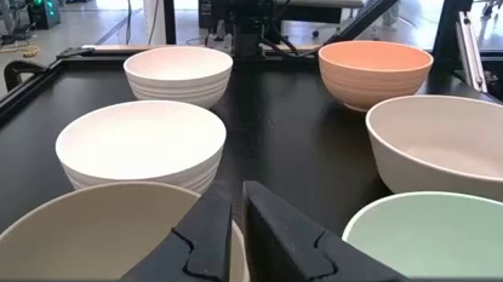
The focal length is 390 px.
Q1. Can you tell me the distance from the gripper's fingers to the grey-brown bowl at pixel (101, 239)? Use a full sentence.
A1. The gap between the jaw tips and the grey-brown bowl at pixel (101, 239) is about 20.3 centimeters.

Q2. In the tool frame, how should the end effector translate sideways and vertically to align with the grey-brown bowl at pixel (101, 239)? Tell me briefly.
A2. Go 8.3 centimeters left and 11.5 centimeters down.

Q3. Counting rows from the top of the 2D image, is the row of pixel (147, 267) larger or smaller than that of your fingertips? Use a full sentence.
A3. The row number is larger for pixel (147, 267).

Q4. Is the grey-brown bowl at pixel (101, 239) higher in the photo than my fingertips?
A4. No.

